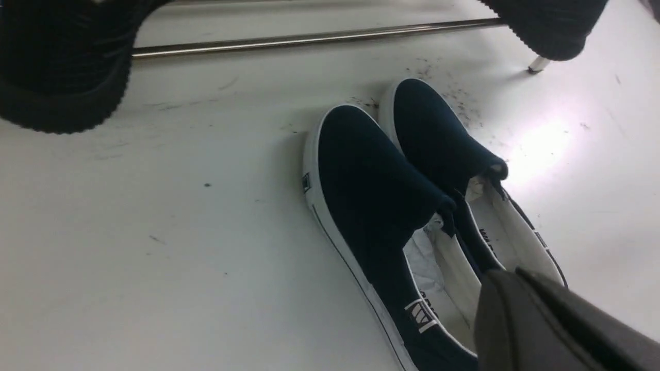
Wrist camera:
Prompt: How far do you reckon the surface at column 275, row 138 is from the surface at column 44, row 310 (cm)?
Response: 24.6 cm

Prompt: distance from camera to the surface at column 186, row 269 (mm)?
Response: 370 mm

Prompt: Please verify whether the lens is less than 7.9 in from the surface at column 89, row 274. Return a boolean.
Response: false

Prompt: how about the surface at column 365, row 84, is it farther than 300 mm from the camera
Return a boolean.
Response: true

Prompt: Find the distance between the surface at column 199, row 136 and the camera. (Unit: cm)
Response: 44.2 cm

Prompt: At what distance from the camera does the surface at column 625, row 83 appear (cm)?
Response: 79.7 cm

